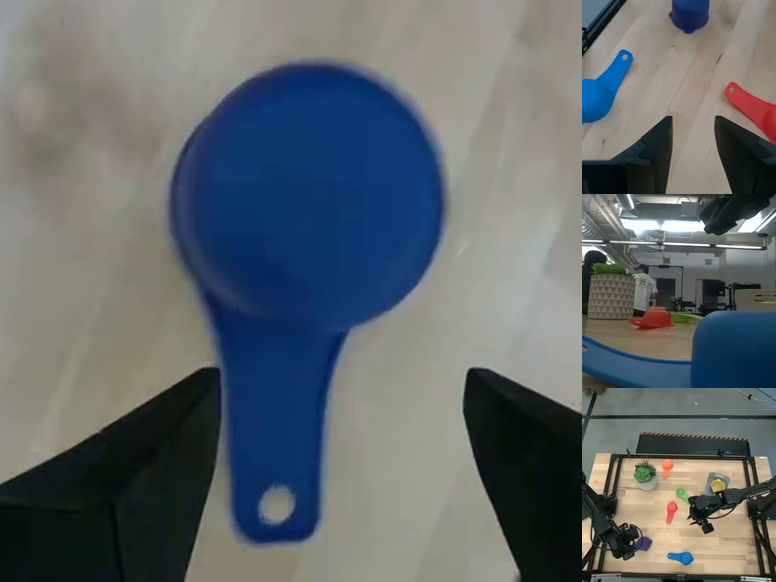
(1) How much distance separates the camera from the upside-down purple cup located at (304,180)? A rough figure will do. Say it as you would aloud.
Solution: twelve centimetres
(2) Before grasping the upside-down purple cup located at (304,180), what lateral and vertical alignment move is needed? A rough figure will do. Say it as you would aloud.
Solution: left: one centimetre and up: four centimetres
